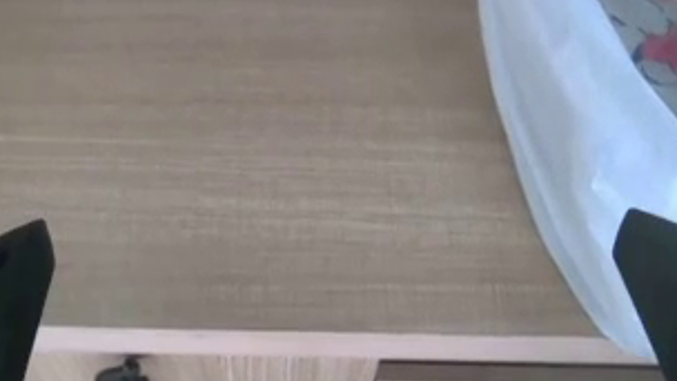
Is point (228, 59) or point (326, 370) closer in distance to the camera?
point (326, 370)

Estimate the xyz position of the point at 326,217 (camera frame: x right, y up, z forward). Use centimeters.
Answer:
(-0.8, -1.6, 42.3)

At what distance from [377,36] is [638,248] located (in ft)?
1.377

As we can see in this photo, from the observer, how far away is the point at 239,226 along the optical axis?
41.4 cm

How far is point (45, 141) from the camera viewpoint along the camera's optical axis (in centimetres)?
43.9

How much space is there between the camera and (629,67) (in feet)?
1.116

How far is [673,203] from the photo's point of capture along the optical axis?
1.055 feet

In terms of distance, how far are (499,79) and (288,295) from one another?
0.580 feet

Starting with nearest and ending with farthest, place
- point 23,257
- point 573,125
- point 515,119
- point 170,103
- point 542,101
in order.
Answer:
point 23,257 → point 573,125 → point 542,101 → point 515,119 → point 170,103

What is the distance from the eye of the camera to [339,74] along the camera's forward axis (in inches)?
19.72

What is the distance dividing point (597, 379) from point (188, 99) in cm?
31.9

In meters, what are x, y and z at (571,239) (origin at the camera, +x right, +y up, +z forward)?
(0.117, -0.026, 0.387)

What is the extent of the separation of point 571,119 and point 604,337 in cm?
11.5

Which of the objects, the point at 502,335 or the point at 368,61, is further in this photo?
the point at 368,61

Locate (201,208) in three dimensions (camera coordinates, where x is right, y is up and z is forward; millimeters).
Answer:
(-79, -11, 419)

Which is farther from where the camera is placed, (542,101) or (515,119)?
(515,119)

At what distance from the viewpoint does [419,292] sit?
397 mm

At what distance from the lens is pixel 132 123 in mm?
455

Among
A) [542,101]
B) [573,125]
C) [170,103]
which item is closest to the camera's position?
[573,125]

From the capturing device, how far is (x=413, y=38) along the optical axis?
530 mm

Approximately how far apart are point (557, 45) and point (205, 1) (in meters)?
0.266

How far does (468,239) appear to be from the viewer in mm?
424

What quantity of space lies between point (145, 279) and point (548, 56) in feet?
0.760
